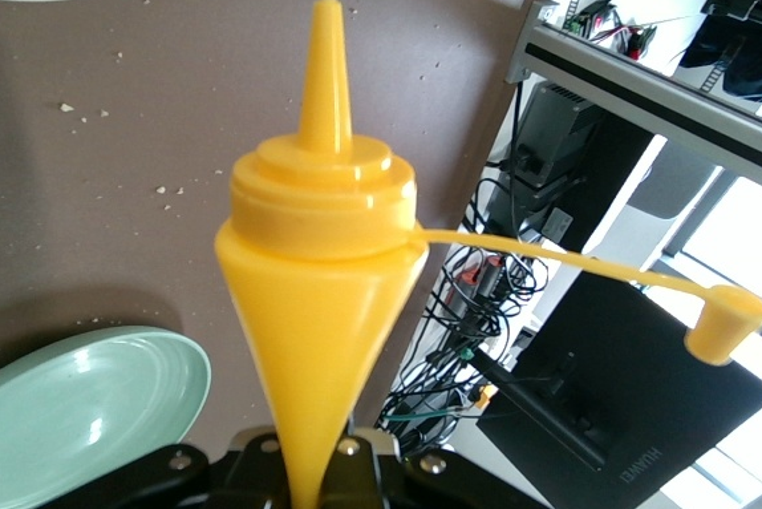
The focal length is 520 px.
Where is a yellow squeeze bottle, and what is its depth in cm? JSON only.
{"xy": [319, 253], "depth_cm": 9.1}
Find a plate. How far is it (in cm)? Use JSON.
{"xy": [92, 402], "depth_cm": 35.1}
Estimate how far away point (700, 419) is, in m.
0.813
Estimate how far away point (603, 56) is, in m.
0.460
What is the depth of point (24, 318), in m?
0.280
